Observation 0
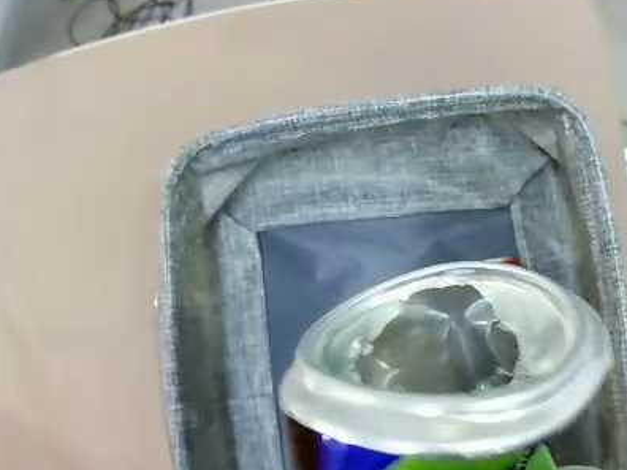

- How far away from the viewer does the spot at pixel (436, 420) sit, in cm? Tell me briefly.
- Depth: 9.2 centimeters.
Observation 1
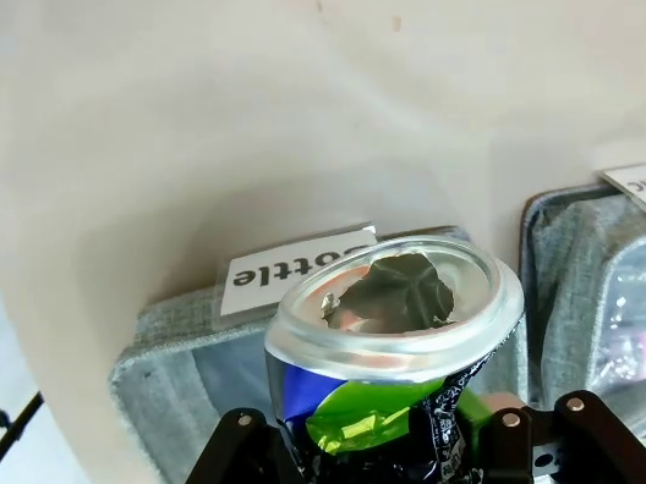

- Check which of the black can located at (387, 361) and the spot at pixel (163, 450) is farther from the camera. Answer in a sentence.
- The spot at pixel (163, 450) lies farther out.
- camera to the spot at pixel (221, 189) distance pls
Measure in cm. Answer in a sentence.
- It's 32.5 centimeters away.
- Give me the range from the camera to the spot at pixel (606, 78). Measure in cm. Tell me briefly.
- 32.8 centimeters from the camera.
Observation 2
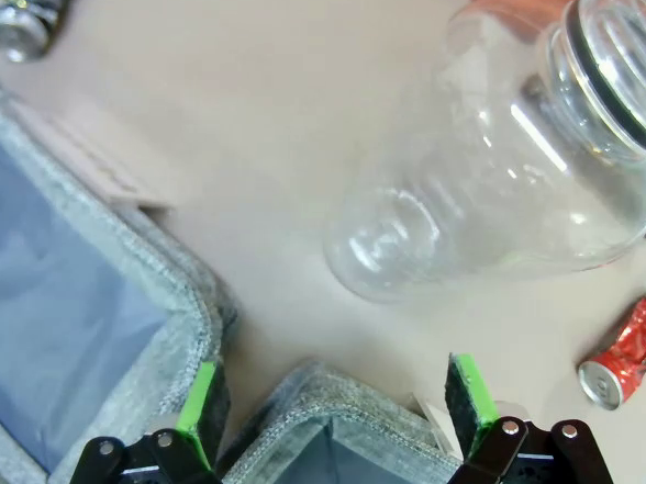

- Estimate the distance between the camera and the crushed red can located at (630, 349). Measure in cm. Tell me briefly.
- Somewhere near 24.4 centimeters.
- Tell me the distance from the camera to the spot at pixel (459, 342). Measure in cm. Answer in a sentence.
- Its depth is about 26.4 centimeters.
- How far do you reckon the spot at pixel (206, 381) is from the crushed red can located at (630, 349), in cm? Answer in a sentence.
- It's about 31.3 centimeters.
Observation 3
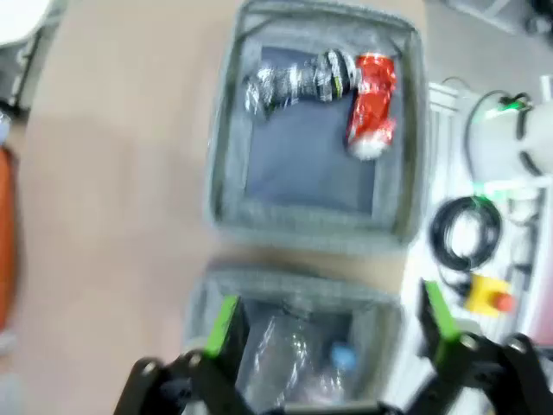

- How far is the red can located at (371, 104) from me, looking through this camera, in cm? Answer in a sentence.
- I'd estimate 33.6 centimeters.
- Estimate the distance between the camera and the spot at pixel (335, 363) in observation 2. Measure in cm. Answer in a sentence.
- I'd estimate 24.9 centimeters.
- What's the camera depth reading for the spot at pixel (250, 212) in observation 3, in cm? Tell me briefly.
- Looks like 36.1 centimeters.
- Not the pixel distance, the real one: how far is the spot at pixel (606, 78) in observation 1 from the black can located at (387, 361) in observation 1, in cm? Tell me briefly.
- Just about 38.2 centimeters.
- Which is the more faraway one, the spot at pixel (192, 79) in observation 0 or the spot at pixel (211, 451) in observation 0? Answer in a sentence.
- My answer is the spot at pixel (192, 79) in observation 0.
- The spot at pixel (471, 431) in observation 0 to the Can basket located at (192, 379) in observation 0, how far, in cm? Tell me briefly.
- Approximately 24.6 centimeters.
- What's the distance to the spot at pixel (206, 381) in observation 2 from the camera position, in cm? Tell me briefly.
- Estimated at 11.6 centimeters.
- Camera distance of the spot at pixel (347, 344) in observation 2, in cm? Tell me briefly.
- Estimated at 25.2 centimeters.
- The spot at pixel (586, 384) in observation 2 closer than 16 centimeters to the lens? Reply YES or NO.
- NO.
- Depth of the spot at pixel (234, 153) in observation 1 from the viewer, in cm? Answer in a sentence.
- Its depth is about 31.9 centimeters.
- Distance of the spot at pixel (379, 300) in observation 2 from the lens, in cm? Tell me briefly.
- Around 26.1 centimeters.
